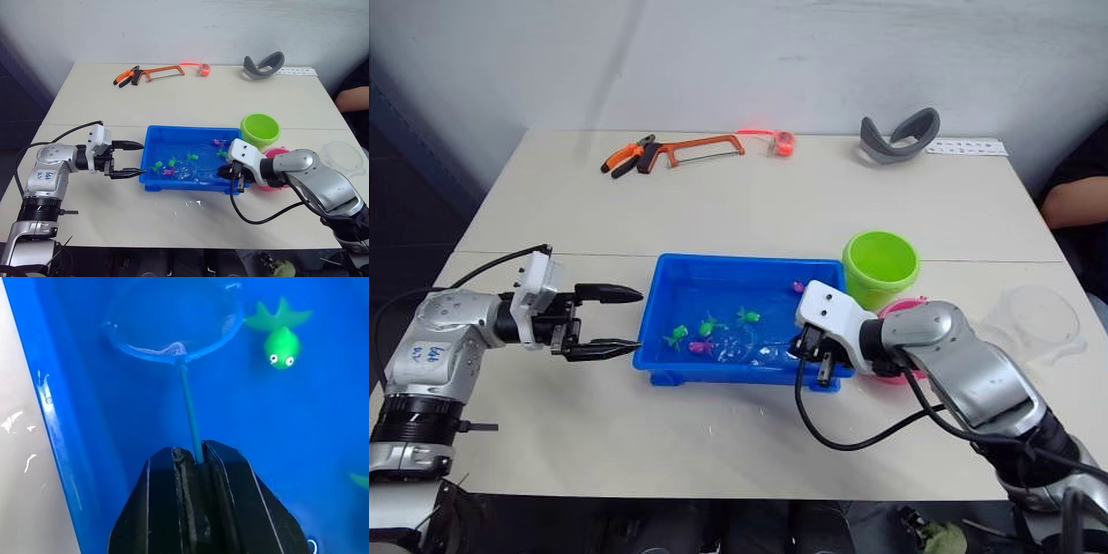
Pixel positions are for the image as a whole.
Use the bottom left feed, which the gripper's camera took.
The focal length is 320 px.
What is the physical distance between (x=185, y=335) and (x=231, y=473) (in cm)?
10.0

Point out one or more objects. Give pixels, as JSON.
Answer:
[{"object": "small net", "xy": [174, 315]}]

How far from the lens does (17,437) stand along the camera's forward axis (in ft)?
0.59

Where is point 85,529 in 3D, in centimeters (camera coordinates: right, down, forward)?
(-2.7, 3.1, 8.6)

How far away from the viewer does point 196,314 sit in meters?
0.16

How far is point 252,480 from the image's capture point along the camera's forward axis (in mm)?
70

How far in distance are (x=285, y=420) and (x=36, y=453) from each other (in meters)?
0.13

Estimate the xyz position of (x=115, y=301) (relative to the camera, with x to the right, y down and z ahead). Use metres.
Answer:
(-0.035, -0.057, 0.163)

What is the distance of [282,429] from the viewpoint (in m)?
0.16

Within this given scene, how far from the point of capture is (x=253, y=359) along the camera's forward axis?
0.542 feet

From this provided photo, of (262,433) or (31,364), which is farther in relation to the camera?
(262,433)

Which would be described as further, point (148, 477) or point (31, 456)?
point (31, 456)

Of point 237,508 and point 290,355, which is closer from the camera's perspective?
point 237,508

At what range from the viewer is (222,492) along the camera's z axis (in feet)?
0.22

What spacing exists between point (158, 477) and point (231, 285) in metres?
0.14

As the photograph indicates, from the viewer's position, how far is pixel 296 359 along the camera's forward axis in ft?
0.55

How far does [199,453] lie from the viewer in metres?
0.10

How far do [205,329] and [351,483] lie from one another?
0.324ft
